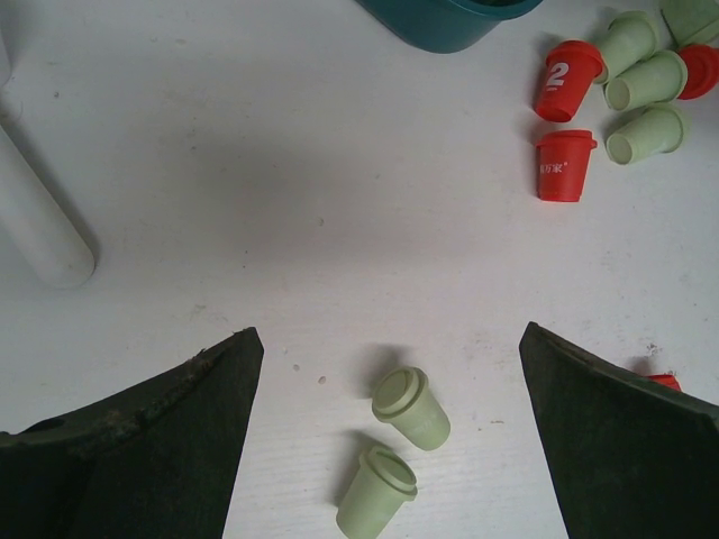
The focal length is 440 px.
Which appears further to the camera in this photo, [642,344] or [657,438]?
[642,344]

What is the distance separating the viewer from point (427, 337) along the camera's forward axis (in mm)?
272

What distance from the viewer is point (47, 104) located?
0.22 m

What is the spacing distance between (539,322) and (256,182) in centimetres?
20.4

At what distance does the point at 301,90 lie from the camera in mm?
255

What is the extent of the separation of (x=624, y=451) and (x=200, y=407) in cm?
8.9

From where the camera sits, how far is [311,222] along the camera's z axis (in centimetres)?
25.5

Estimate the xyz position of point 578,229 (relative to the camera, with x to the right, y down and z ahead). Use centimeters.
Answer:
(15.2, -2.9, 30.6)

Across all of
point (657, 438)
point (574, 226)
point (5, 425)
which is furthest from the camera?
point (574, 226)

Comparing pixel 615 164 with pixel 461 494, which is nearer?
pixel 461 494

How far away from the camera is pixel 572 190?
279 millimetres

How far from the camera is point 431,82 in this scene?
279 mm

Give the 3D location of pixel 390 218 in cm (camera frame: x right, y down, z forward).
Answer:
(1.8, -3.2, 26.8)

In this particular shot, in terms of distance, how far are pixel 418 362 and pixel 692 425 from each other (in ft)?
0.67

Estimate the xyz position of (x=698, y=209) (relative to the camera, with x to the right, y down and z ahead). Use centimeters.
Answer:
(26.3, -4.8, 33.9)

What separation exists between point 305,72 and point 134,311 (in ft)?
0.54

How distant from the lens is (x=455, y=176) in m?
0.28

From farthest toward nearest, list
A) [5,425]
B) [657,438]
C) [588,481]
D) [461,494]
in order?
[461,494] > [5,425] > [588,481] > [657,438]

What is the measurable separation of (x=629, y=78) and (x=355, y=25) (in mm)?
190

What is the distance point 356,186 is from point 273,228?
55mm

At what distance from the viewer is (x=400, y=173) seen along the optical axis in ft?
0.89

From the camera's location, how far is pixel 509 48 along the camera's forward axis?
295 mm

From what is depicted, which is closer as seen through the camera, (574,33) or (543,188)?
(543,188)
